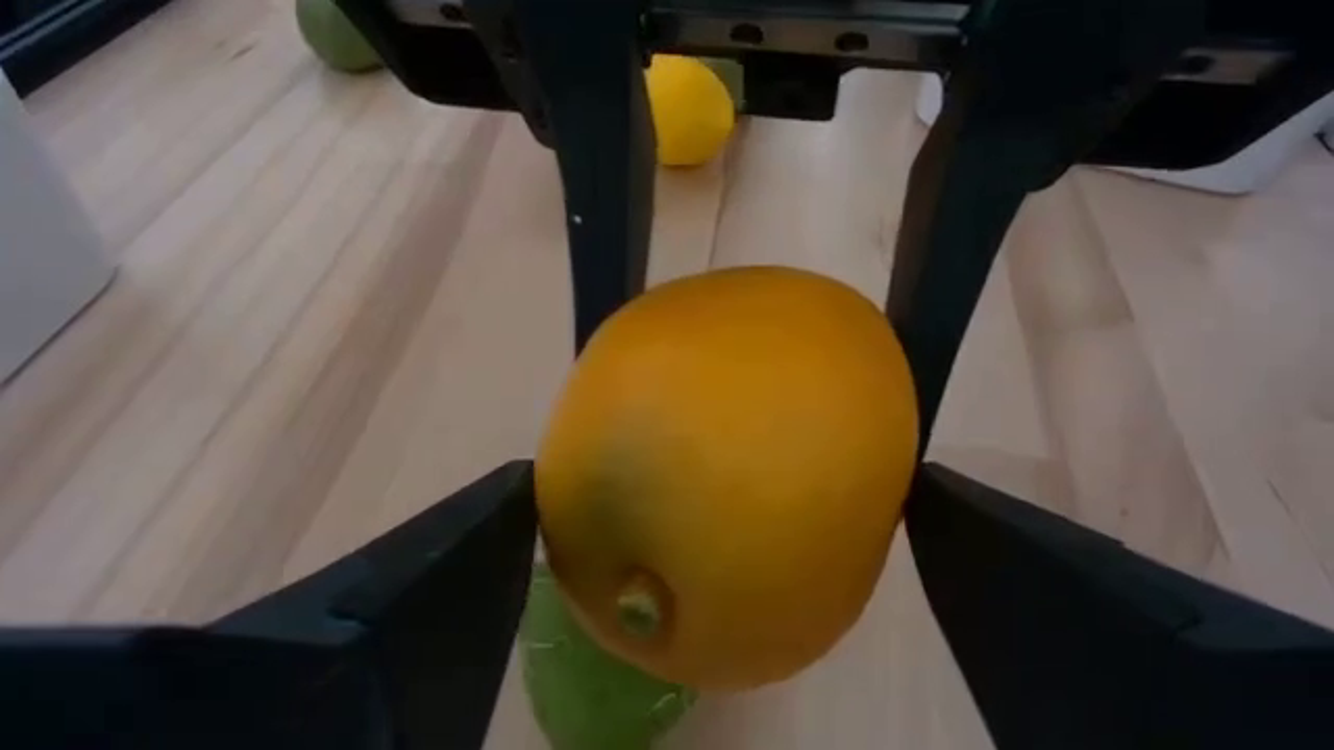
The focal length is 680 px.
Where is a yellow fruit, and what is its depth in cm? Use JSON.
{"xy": [730, 448], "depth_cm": 8.6}
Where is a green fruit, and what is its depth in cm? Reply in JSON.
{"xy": [605, 707], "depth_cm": 15.5}
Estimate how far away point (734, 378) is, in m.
0.09
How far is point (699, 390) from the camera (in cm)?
8.8
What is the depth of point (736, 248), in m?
0.31
